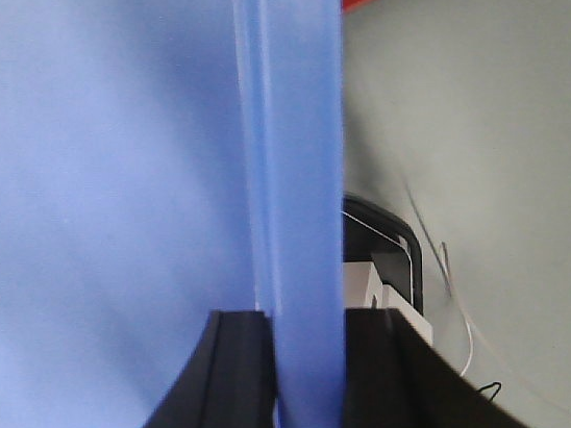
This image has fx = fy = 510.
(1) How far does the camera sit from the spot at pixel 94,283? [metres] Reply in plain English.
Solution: The distance between the lens and the spot at pixel 94,283 is 0.201 meters.
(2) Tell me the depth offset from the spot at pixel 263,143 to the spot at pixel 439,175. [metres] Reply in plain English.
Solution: How much farther the spot at pixel 439,175 is than the spot at pixel 263,143 from the camera: 0.873 meters.
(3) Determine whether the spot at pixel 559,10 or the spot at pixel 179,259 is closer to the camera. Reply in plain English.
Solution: Between the spot at pixel 559,10 and the spot at pixel 179,259, the one closer to the camera is the spot at pixel 179,259.
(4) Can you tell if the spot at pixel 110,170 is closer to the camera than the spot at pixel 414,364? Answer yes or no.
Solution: No
